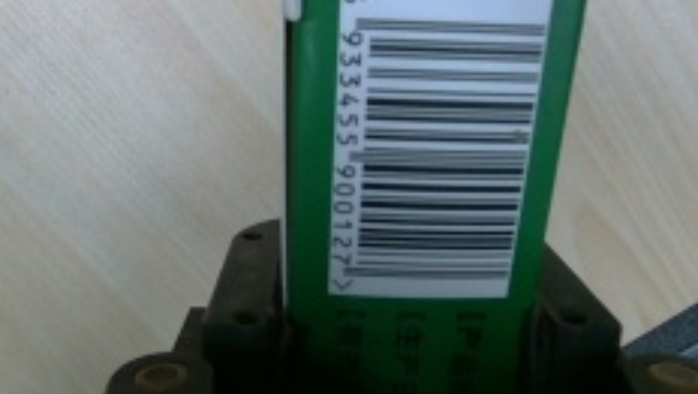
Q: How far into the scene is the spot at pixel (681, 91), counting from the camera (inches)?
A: 8.2
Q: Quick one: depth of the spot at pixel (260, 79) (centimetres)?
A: 20.2
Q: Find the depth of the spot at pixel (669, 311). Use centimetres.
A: 23.6
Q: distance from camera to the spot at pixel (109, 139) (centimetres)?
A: 20.7
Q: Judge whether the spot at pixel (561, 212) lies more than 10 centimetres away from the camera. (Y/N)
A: Y.
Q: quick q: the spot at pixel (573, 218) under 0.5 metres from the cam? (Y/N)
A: Y.
